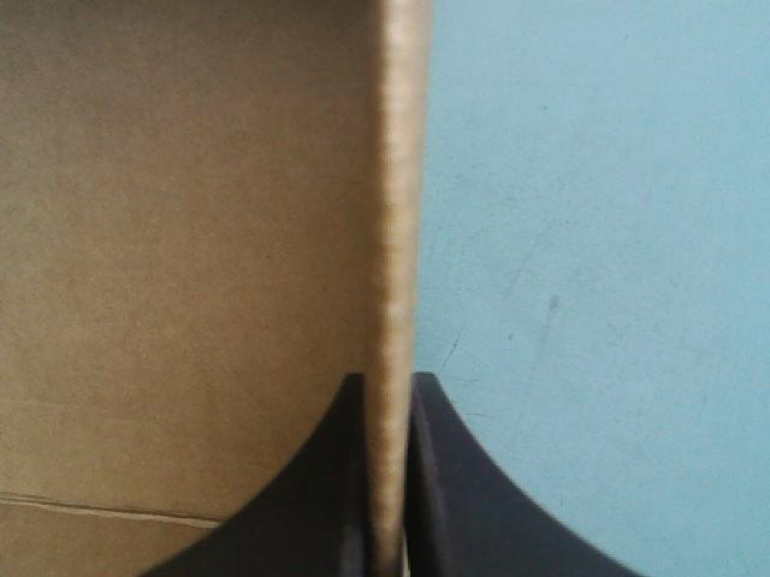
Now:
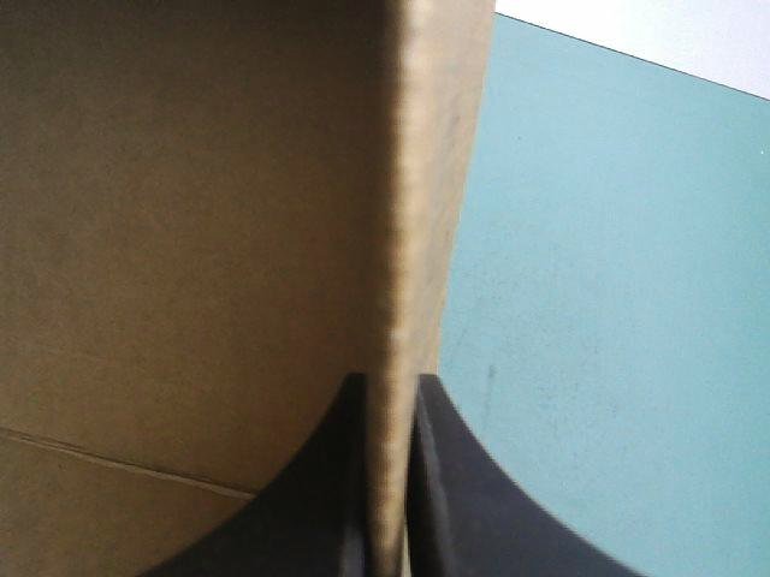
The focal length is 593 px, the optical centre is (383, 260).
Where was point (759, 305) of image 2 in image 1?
out of view
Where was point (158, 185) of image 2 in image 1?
[33, 99]
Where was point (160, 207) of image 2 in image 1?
[39, 121]
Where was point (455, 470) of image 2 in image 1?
on the gripper
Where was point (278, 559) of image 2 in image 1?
on the gripper
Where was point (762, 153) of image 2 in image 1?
out of view
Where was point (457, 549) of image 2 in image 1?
on the gripper
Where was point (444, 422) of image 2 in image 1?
on the gripper
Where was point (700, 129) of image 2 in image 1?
out of view
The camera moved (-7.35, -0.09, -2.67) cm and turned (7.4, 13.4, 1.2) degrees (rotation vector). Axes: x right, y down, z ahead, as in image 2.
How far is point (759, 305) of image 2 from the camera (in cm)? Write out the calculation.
Same point in image 1: out of view, so can't triangulate
Depth by eye ~ 52.4 cm
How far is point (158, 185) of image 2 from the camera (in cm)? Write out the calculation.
Same point in image 1: (33, 99)
Lens distortion: small
Without the rotation = (33, 99) rotated by (-7.4, -13.4, -1.2) degrees = (-177, 167)
Parallax in x = -177 - 158 = -335 px
Pixels from centre = -177 - 383 = -560 px
Depth = (focal length * move right - pixels from centre * move ahead) / parallax = (593 * (-7.35) - (-560) * (-2.67)) / (-335) = (-4358.55 - 1495.2) / (-335) = -5853.75 / (-335) = 17.5 cm
